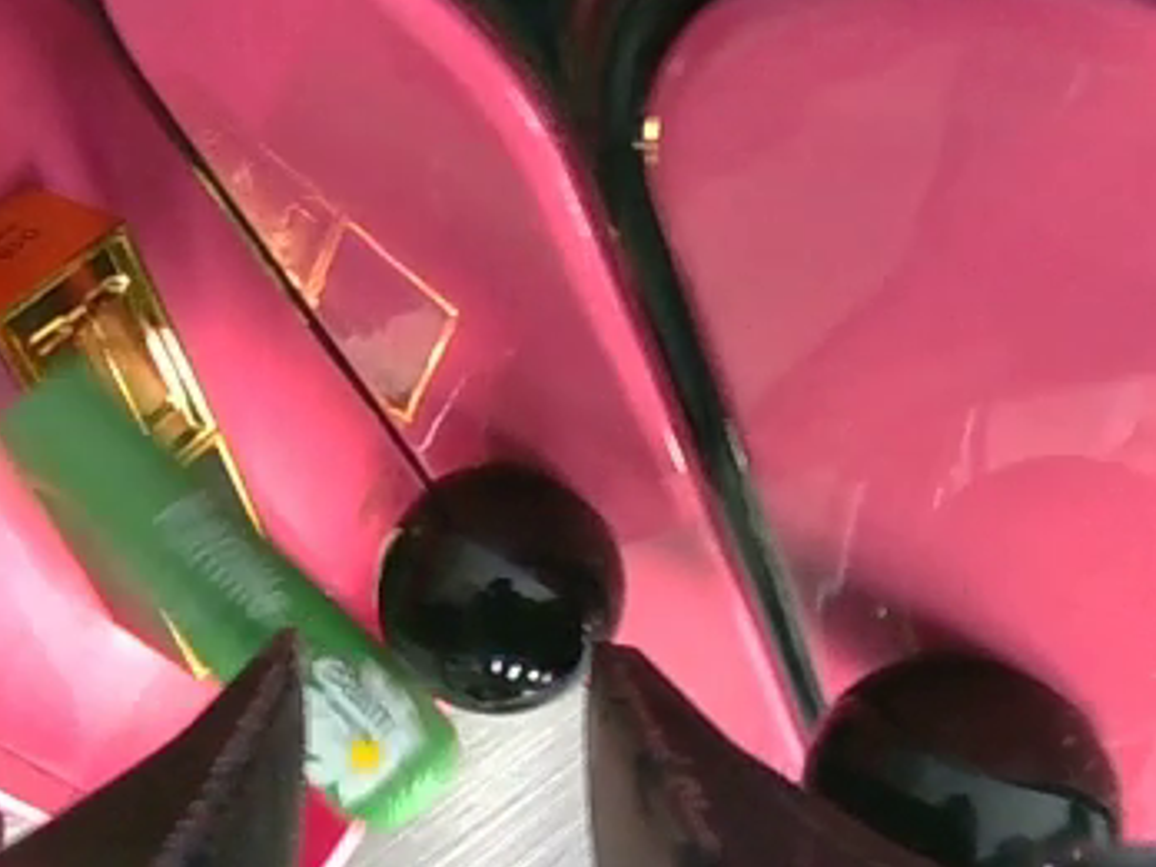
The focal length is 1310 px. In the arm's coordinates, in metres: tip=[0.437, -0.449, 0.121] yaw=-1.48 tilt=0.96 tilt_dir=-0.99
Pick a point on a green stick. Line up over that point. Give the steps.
Green stick: pixel (210, 582)
Where the gripper would land: (431, 642)
Error right in the image ≈ 0.000 m
Error up in the image ≈ -0.005 m (as if seen from straight overhead; perspective puts the point's pixel above the landing spot)
Image right, in the arm's axes = (cos(yaw), sin(yaw)) = (cos(-1.48), sin(-1.48)) = (0.091, -0.996)
Image up, in the arm's axes = (-sin(yaw), cos(yaw)) = (0.996, 0.091)
Move = error right × image right + error up × image up = 0.000 × (0.091, -0.996) + (-0.005) × (0.996, 0.091) = (-0.005, 0.000) m
New position = tip + move = (0.437, -0.449) + (-0.005, 0.000) = (0.432, -0.449) m
Distance to move = √((-0.005)² + 0.000²) = 0.005 m
Lined up before the move (within 0.02 m)? 0.005 < 0.02, so yes
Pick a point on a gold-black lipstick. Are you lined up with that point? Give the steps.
Gold-black lipstick: pixel (61, 297)
Where the gripper would land: (431, 642)
Error right in the image ≈ -0.003 m
Error up in the image ≈ 0.030 m
Image right, in the arm's axes = (cos(yaw), sin(yaw)) = (cos(-1.48), sin(-1.48)) = (0.091, -0.996)
Image up, in the arm's axes = (-sin(yaw), cos(yaw)) = (0.996, 0.091)
Move = error right × image right + error up × image up = -0.003 × (0.091, -0.996) + 0.030 × (0.996, 0.091) = (0.030, 0.006) m
New position = tip + move = (0.437, -0.449) + (0.030, 0.006) = (0.467, -0.443) m
Distance to move = √(0.030² + 0.006²) = 0.031 m
Lined up (within 0.02 m)? 0.031 ≥ 0.02, so no
